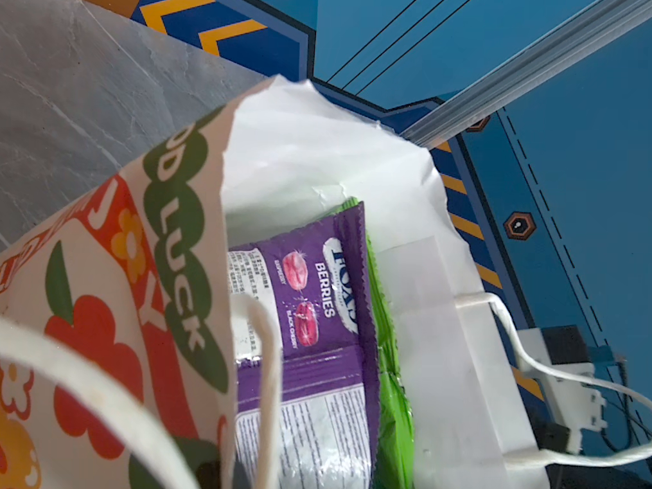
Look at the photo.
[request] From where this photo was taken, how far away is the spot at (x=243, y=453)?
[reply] The depth is 0.142 m.
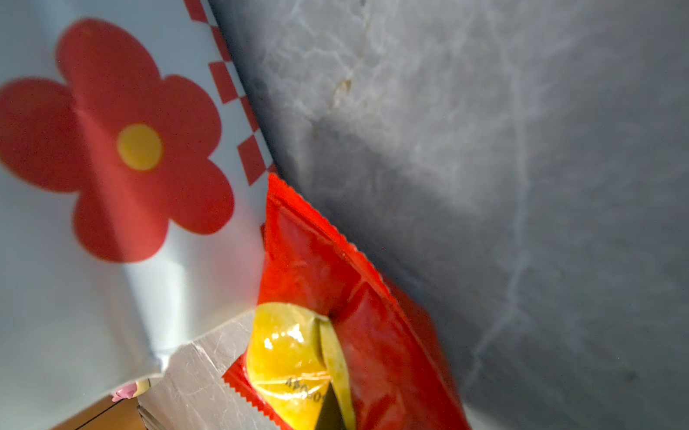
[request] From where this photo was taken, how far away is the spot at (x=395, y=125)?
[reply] The depth is 0.075 m.
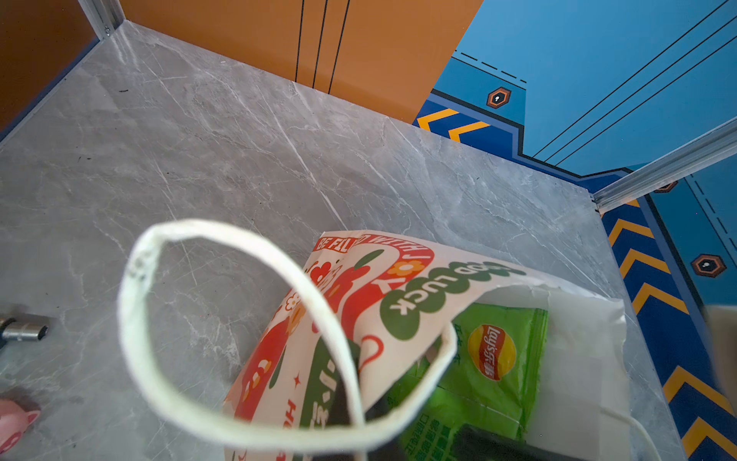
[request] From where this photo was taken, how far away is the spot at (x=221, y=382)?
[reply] The depth is 0.300 m.
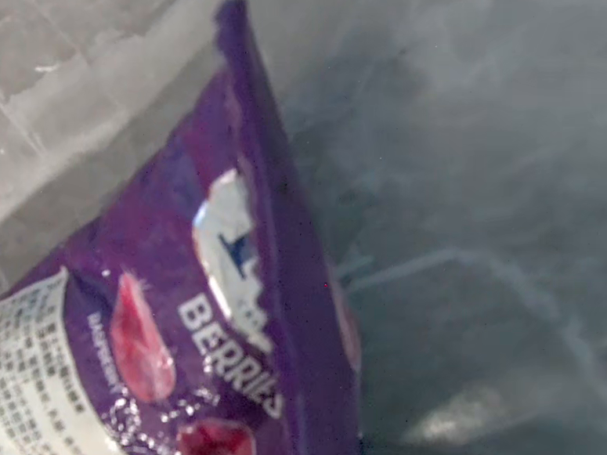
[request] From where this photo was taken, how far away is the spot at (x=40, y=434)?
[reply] The depth is 0.083 m.
